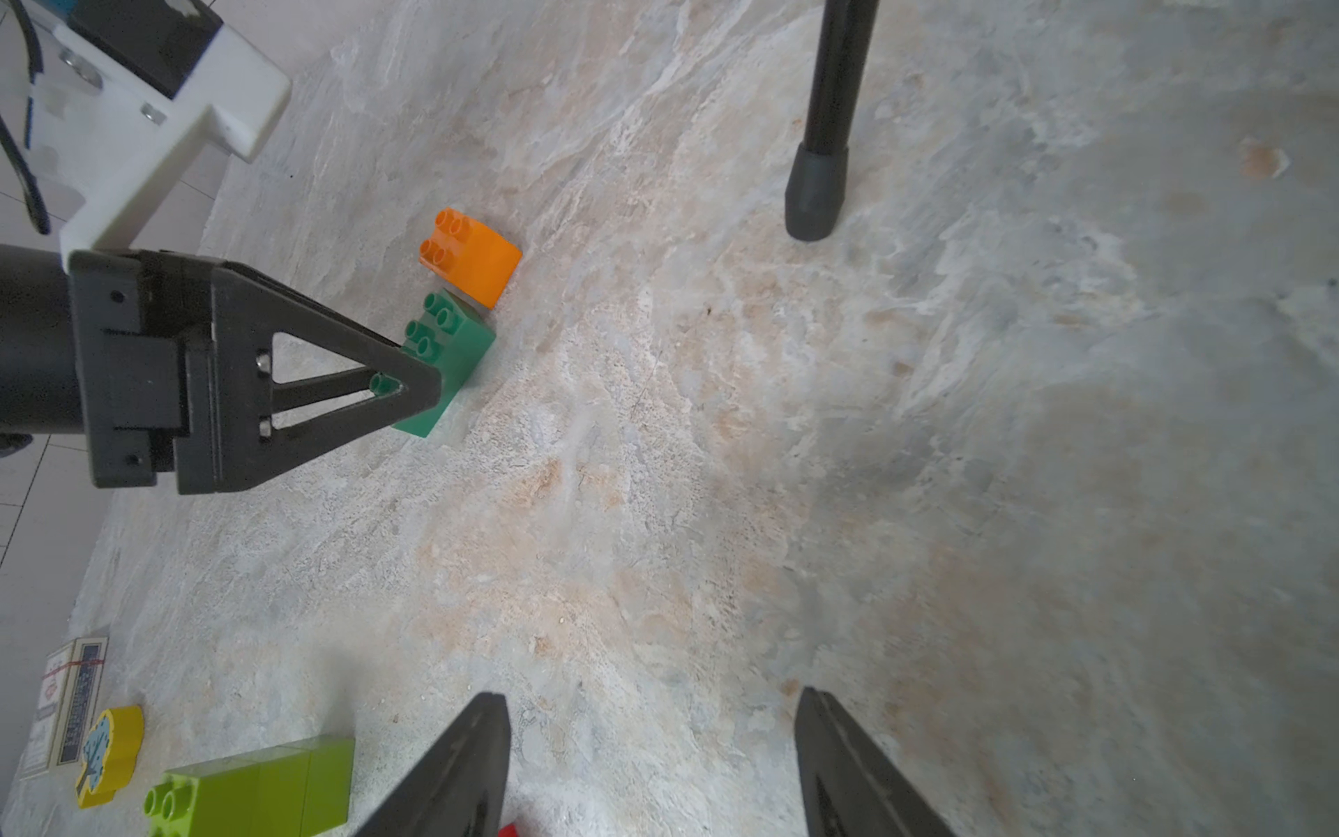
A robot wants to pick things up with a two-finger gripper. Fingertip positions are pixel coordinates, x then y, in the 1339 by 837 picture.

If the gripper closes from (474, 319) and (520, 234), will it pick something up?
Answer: No

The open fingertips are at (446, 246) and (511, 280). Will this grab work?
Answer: Yes

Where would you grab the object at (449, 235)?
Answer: [[426, 294], [535, 234]]

